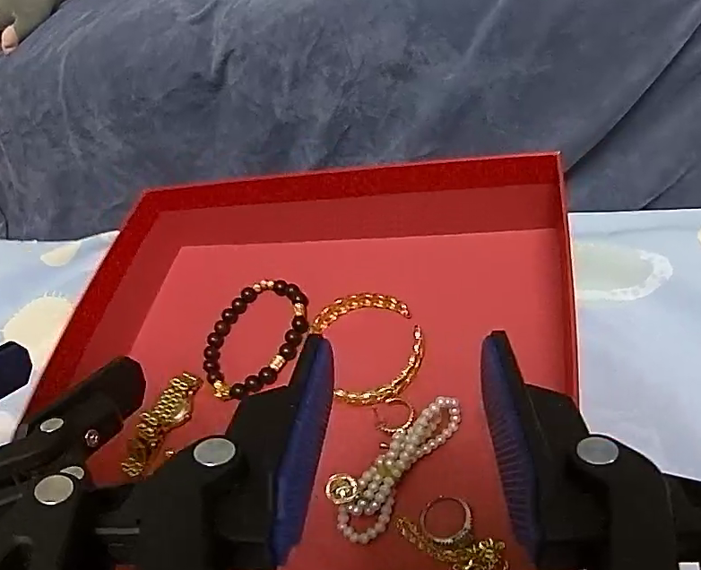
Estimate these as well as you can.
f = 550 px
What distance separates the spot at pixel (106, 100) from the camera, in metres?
0.807 m.
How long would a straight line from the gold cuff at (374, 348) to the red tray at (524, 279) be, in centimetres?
7.9 cm.
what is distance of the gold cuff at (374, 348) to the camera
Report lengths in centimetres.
26.0 cm.
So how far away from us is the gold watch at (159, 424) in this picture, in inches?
10.1 in.
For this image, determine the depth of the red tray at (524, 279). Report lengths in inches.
10.1 in.
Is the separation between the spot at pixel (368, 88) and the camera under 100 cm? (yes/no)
Yes.
